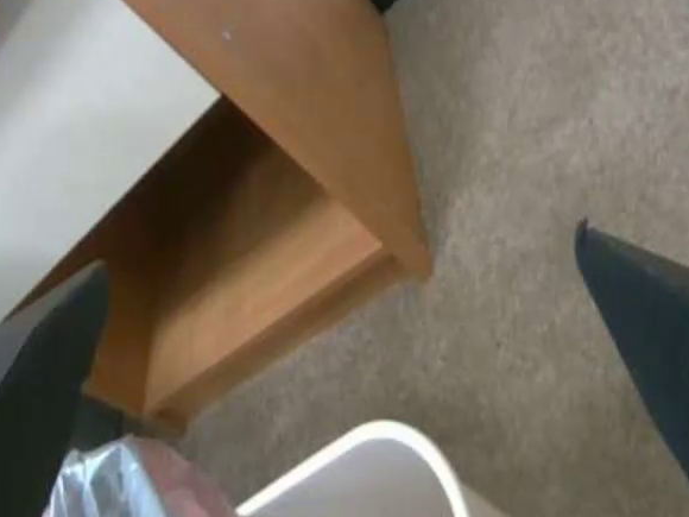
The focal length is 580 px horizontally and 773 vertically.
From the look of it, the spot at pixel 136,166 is forty-seven centimetres from the camera.
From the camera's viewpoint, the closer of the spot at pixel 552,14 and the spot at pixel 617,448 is the spot at pixel 617,448.
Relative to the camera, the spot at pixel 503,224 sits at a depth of sixty-two centimetres.
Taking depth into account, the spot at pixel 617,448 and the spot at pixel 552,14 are thirty-six centimetres apart.
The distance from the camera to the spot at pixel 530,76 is sixty-five centimetres.
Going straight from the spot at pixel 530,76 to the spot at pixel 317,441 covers thirty-nine centimetres.
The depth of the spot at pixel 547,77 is sixty-four centimetres.
